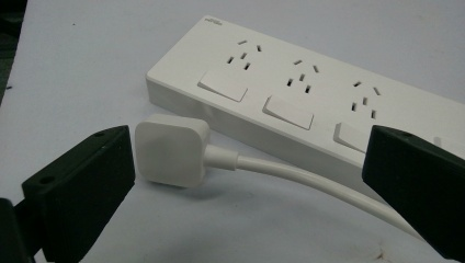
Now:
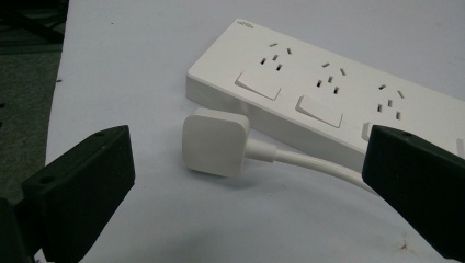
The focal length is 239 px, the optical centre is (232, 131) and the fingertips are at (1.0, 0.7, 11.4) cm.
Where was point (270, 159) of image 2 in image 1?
[231, 167]
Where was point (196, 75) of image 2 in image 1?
[156, 77]
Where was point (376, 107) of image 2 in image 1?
[350, 106]
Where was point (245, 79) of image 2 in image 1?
[208, 80]
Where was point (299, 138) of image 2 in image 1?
[268, 142]
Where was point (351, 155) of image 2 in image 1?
[322, 159]
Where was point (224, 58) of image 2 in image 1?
[187, 58]
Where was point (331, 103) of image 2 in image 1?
[302, 103]
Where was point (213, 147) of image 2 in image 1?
[168, 156]
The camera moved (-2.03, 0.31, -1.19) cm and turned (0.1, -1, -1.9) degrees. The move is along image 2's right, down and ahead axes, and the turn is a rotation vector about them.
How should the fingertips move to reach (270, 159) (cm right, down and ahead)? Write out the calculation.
Same point in image 1: (231, 167)
Lens distortion: small
Without the rotation = (231, 167) rotated by (-0.1, 1, 1.9) degrees = (234, 167)
Shift in x = 234 − 270 = -36 px
Pixels from centre = 234 − 232 = 2 px
Depth = (focal length × move right − pixels from centre × move ahead) / shift = (239 × (-2.03) − 2 × (-1.19)) / (-36) = (-485.17 − (-2.38)) / (-36) = -482.79 / (-36) = 13.4 cm
Right of the camera = (x − centre x) × depth / focal length = (270 − 232) × 13.4 / 239 = 2.1 cm
Down from the camera = (y − centre y) × depth / focal length = (159 − 131) × 13.4 / 239 = 1.6 cm
From the fingertips = (right, down, depth) − fingertips = (2.1, 1.6, 13.4) − (1.0, 0.7, 11.4) = (1.1, 0.9, 2.0) cm
Would the fingertips close on that exact spot? no
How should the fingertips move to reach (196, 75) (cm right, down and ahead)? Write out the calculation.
Same point in image 1: (156, 77)
Lens distortion: small
Without the rotation = (156, 77) rotated by (-0.1, 1, 1.9) degrees = (162, 75)
Shift in x = 162 − 196 = -34 px
Pixels from centre = 162 − 232 = -70 px
Depth = (focal length × move right − pixels from centre × move ahead) / shift = (239 × (-2.03) − (-70) × (-1.19)) / (-34) = (-485.17 − 83.3) / (-34) = -568.47 / (-34) = 16.7 cm
Right of the camera = (x − centre x) × depth / focal length = (196 − 232) × 16.7 / 239 = -2.5 cm
Down from the camera = (y − centre y) × depth / focal length = (75 − 131) × 16.7 / 239 = -3.9 cm
From the fingertips = (right, down, depth) − fingertips = (-2.5, -3.9, 16.7) − (1.0, 0.7, 11.4) = (-3.5, -4.6, 5.3) cm
Would the fingertips close on that exact spot? no
